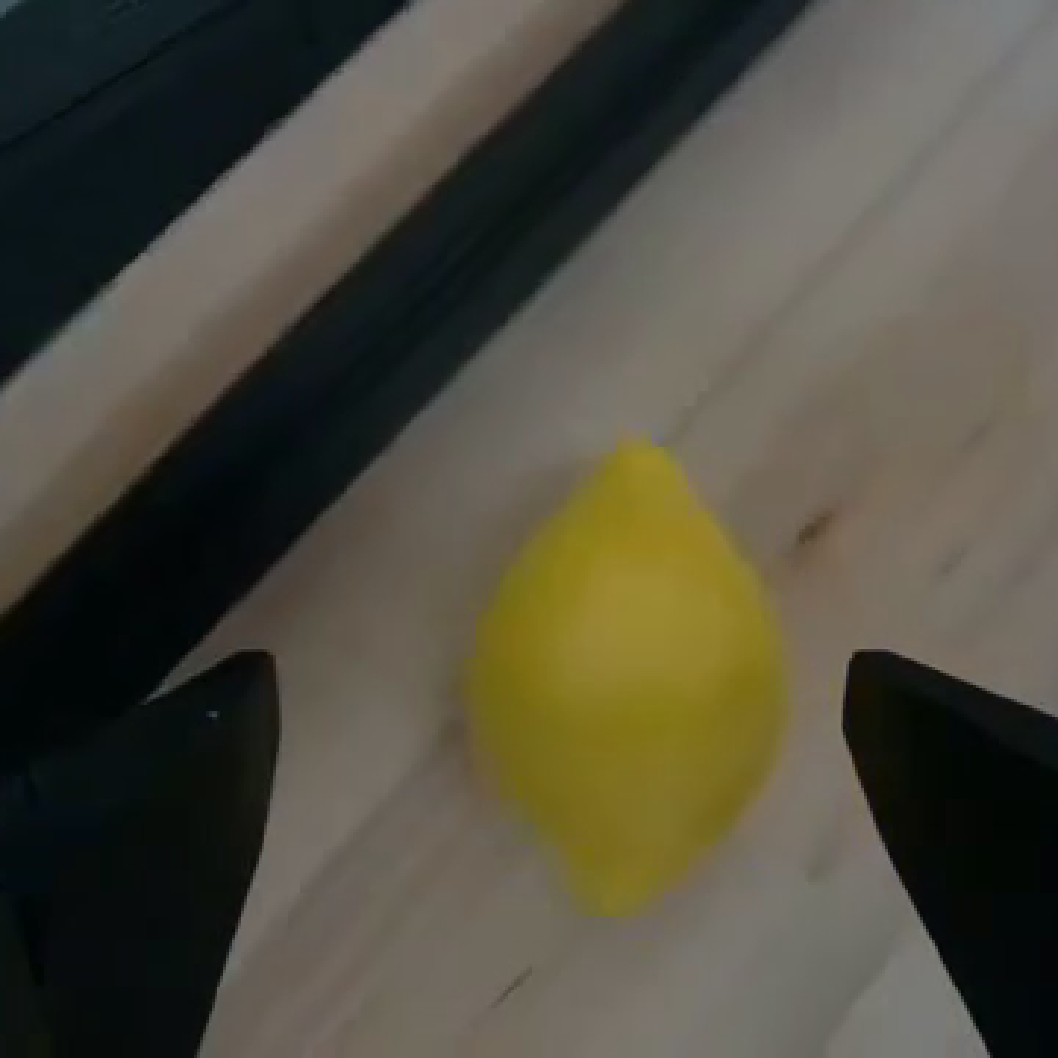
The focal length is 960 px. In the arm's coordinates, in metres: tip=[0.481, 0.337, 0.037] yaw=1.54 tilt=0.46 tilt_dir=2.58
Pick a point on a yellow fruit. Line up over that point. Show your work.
Yellow fruit: at (630, 692)
Going straight down, the gripper lands at: (567, 703)
Error right in the picture ≈ 0.008 m
Error up in the picture ≈ 0.001 m
Picture right, in the arm's axes = (cos(yaw), sin(yaw)) = (cos(1.54), sin(1.54)) = (0.031, 1.000)
Picture up, in the arm's axes = (-sin(yaw), cos(yaw)) = (-1.000, 0.031)
Move = error right × picture right + error up × picture up = 0.008 × (0.031, 1.000) + 0.001 × (-1.000, 0.031) = (-0.001, 0.008) m
Goal = tip + move = (0.481, 0.337) + (-0.001, 0.008) = (0.480, 0.345) m
Length of the move = √((-0.001)² + 0.008²) = 0.008 m
Lined up already (within 0.02 m)? 0.008 < 0.02, so yes
